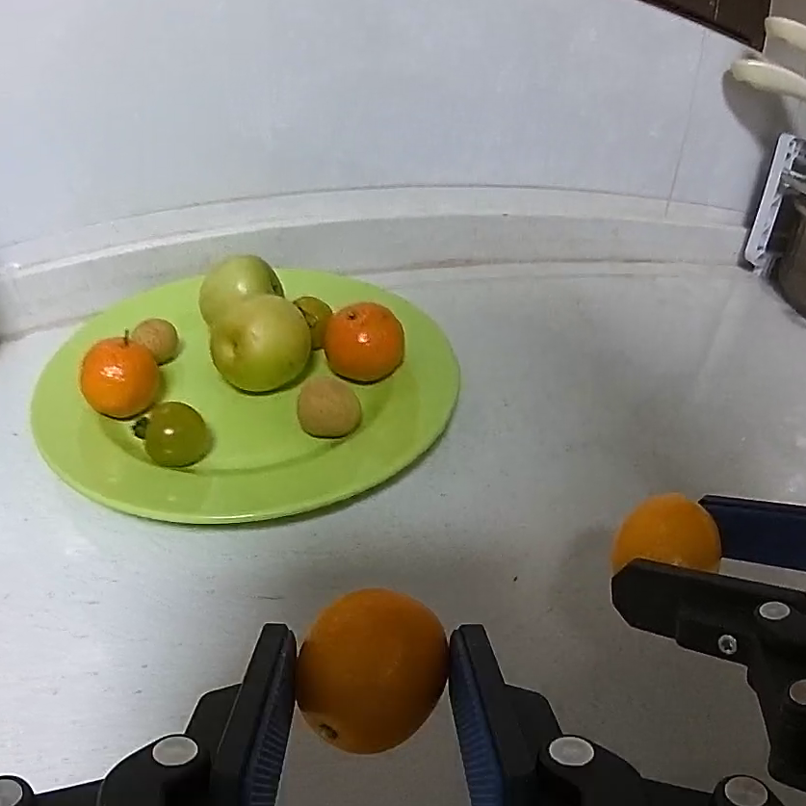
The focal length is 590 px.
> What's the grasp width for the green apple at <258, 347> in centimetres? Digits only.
4.9
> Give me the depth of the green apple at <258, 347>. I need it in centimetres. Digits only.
27.0
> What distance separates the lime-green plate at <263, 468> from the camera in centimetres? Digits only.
25.5
